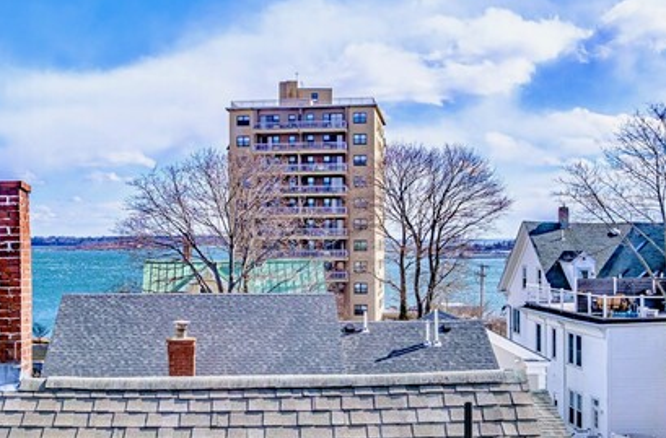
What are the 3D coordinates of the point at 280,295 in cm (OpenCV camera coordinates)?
(-131, 191, 1678)

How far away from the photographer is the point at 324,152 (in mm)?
51721

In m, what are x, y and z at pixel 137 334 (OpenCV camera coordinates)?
(-4.51, 2.67, 15.16)

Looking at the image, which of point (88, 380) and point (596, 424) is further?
point (596, 424)

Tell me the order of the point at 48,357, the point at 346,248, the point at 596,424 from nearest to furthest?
the point at 48,357, the point at 596,424, the point at 346,248

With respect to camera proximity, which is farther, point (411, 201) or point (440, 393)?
point (411, 201)

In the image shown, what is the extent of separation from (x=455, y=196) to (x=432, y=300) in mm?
5695

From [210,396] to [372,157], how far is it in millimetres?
47278

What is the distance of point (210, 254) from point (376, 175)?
43.9 ft

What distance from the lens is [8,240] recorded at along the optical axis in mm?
5928

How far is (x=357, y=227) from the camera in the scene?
5007 centimetres

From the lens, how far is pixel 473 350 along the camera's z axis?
17042mm

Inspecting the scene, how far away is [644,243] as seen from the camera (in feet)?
102

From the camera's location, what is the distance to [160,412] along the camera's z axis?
5.35m

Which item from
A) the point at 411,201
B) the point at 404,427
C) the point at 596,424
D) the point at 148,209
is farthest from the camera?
the point at 411,201

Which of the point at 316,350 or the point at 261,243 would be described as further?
the point at 261,243

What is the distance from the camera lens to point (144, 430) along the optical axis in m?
5.19

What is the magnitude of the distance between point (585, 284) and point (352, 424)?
2346 centimetres

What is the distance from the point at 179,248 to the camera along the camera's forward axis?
30.9 m

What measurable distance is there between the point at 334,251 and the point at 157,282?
71.0 ft

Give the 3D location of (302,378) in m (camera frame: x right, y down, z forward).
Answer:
(-0.27, 1.36, 5.72)

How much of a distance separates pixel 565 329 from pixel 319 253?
78.3 ft

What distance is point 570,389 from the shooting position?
25351mm
